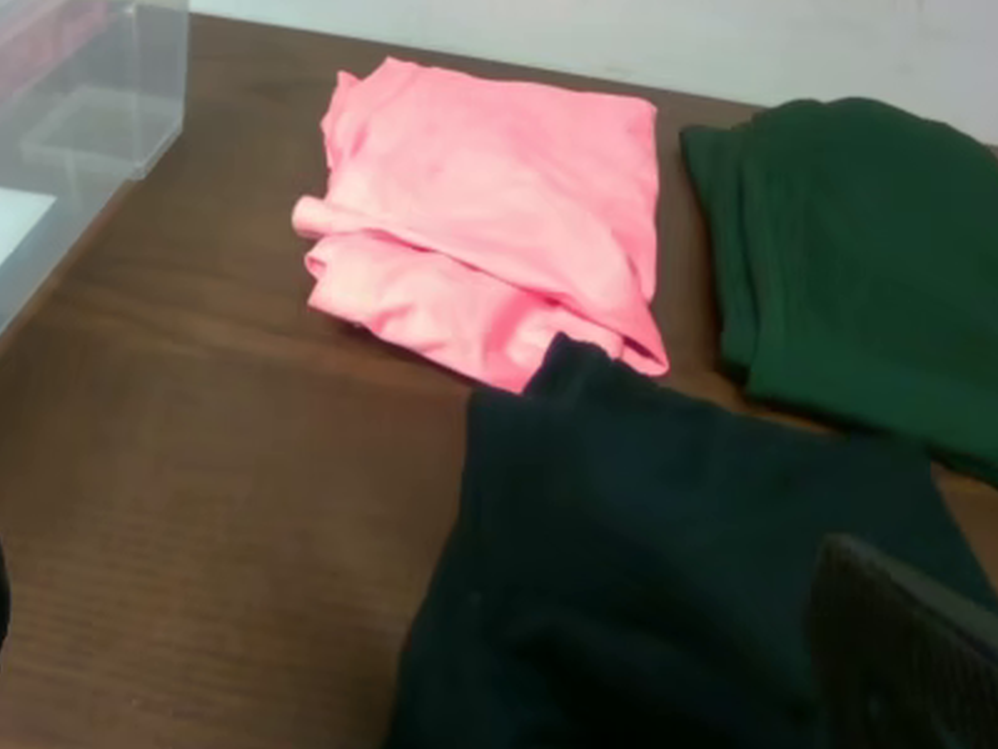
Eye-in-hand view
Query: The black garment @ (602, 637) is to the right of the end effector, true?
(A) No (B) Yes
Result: B
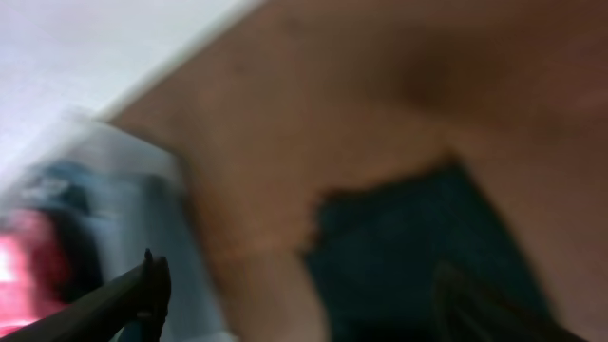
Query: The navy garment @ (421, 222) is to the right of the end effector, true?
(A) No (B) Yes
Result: B
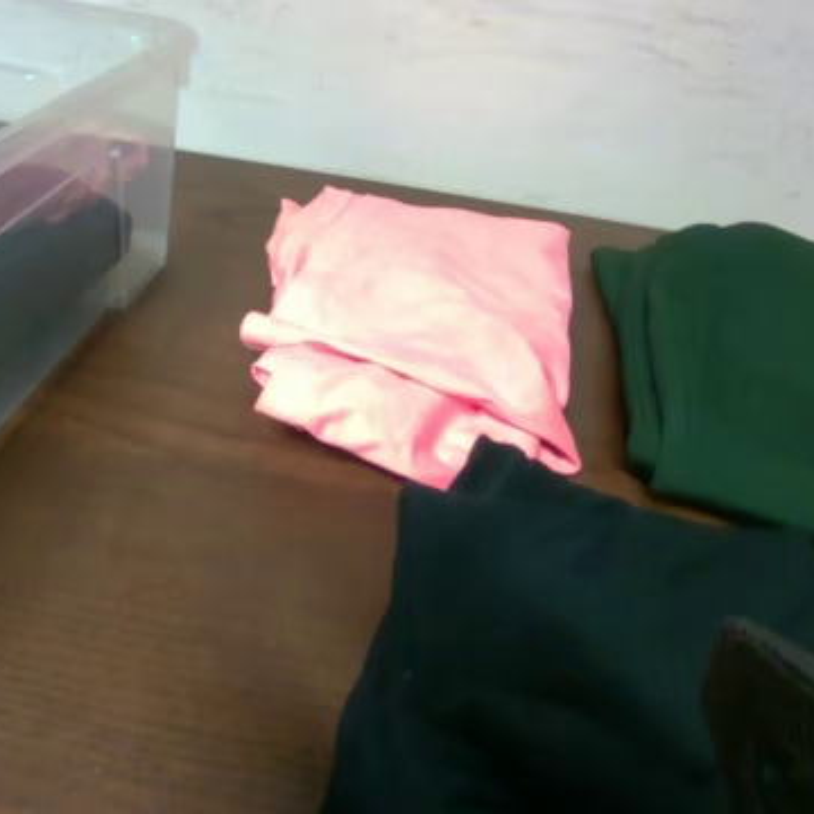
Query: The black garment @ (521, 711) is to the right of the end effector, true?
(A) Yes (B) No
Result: A
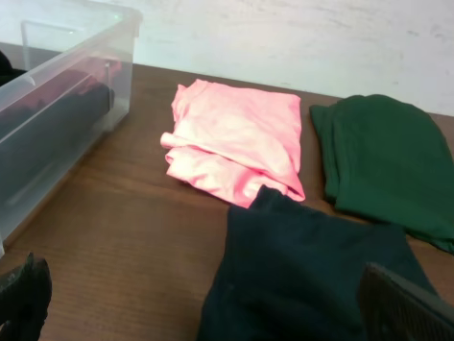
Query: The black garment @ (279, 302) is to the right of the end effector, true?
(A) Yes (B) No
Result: A
